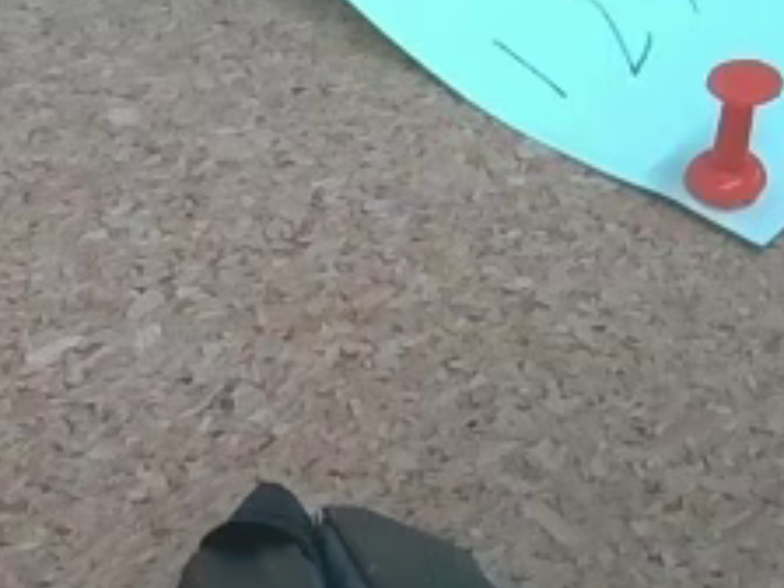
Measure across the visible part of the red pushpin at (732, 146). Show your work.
True size: about 1.5 cm
Edges: (717, 209), (753, 60)
Apparent size = sqrt((753 - 717)^2 + (209 - 60)^2) = 153 px
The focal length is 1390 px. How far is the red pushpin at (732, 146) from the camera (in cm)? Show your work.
Depth = focal length * true size / apparent size = 1390 * 1.5 / 153 = 13.6 cm
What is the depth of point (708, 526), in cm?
11.2
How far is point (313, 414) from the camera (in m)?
0.12
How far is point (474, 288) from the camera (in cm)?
13.0
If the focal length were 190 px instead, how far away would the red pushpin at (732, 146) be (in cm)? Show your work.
Depth = focal length * true size / apparent size = 190 * 1.5 / 153 = 1.9 cm
